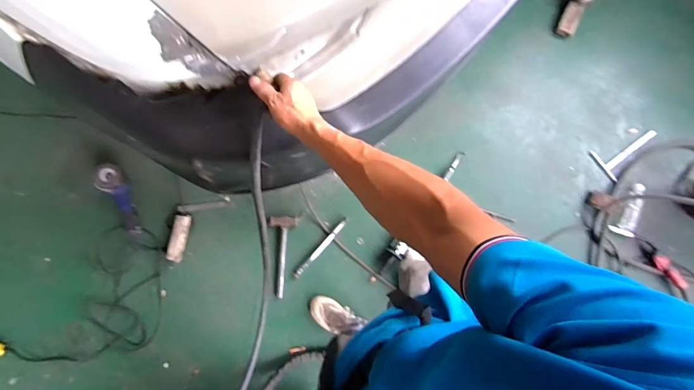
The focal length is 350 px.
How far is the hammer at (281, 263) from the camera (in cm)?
138.5
